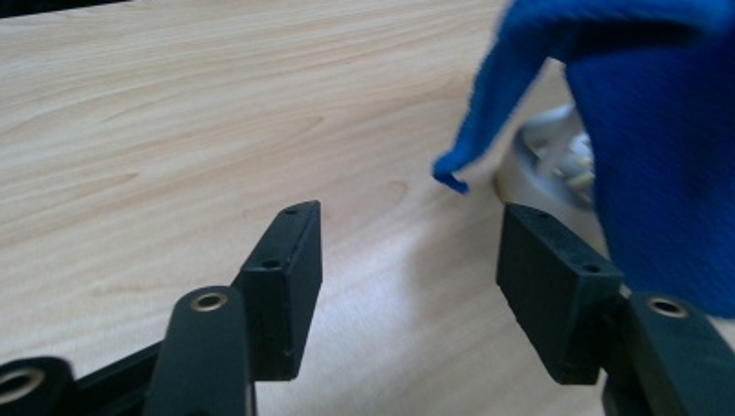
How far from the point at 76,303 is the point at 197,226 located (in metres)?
0.052

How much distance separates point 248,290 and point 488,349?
0.112 m

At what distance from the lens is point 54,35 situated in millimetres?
260

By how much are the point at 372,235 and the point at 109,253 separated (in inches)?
4.40

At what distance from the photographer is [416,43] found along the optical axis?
28.4 centimetres

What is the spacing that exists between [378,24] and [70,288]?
252 mm

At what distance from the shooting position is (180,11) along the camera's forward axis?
29.0cm

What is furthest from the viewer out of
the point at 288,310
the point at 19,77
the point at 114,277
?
the point at 19,77

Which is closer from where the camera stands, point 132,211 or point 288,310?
point 288,310

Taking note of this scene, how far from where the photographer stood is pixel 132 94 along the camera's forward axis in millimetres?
230

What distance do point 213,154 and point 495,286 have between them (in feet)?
0.495

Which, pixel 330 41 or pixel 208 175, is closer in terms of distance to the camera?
pixel 208 175

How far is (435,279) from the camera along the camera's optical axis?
0.169 metres

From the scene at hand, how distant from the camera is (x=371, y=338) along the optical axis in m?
0.152

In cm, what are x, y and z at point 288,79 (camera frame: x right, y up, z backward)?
(-4.9, 8.0, -24.8)

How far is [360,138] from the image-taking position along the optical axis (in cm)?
21.9

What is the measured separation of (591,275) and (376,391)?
0.317 feet

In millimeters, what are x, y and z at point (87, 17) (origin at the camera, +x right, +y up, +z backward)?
(-194, 132, -277)

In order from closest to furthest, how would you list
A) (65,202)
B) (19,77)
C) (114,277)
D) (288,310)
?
(288,310), (114,277), (65,202), (19,77)

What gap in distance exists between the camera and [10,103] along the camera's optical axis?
0.219m

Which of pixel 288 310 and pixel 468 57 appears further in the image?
pixel 468 57

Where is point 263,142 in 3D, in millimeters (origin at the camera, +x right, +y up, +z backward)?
(-55, 35, -213)

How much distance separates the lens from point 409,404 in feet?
0.455
